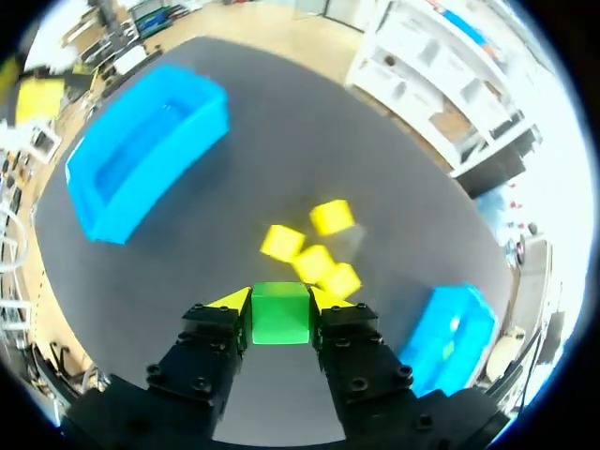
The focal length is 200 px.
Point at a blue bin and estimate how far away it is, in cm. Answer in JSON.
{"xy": [161, 126], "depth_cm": 24.6}
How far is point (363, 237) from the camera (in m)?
0.231
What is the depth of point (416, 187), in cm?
25.7
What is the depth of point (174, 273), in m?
0.202
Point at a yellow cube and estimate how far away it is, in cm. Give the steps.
Location: (282, 244)
Edge pixels: (267, 236), (299, 250)
Apparent size = sqrt((299 - 267)^2 + (250 - 236)^2) = 35 px
Physical size ≈ 3.5 cm
Depth = focal length * physical size / apparent size = 200 * 3.5 / 35 = 20.0 cm
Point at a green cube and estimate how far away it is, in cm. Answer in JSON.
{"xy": [279, 304], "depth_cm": 9.7}
